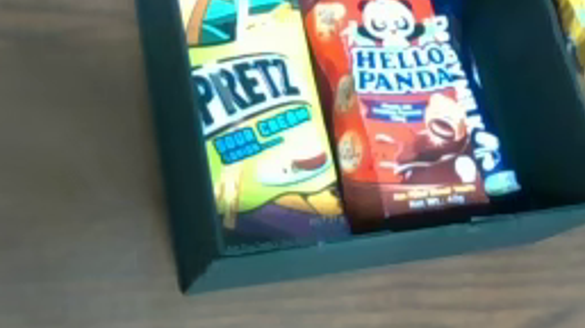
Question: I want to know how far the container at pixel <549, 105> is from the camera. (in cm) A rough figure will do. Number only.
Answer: 40

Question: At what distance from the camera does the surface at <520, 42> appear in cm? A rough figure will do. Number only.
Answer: 41

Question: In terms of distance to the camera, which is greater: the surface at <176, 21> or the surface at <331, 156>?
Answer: surface at <331, 156>

